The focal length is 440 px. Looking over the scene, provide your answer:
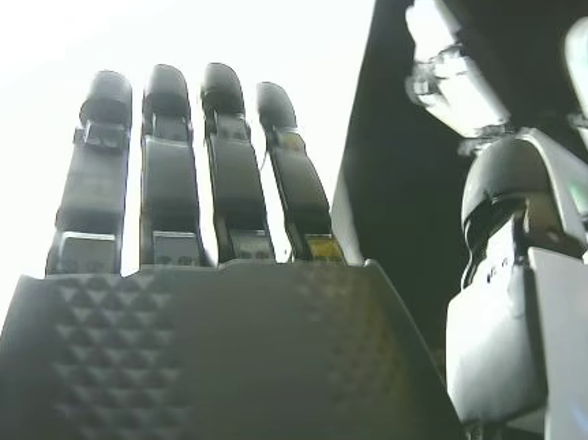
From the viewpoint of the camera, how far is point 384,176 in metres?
0.703

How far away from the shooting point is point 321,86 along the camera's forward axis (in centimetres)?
54.1

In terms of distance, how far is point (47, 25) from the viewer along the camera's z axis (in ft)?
1.105

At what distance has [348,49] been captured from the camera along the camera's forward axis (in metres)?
0.544

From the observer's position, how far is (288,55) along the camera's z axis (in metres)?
0.492

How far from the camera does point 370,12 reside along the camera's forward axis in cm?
53.7

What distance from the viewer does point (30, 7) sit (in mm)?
325

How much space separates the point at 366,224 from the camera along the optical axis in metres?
0.748

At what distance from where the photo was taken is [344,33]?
0.527 m
